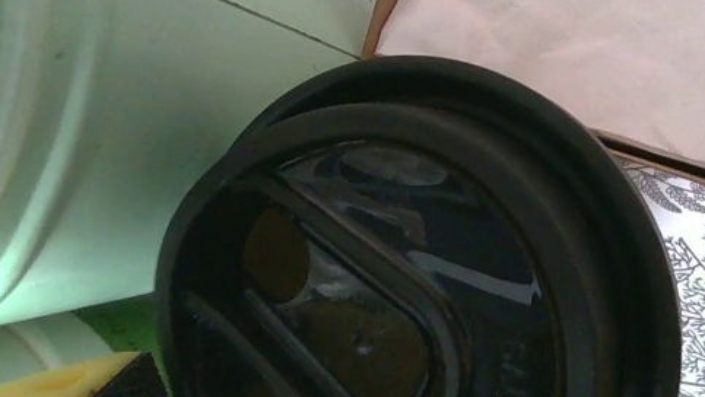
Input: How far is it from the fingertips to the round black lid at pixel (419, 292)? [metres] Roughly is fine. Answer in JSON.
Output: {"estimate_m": 0.02}
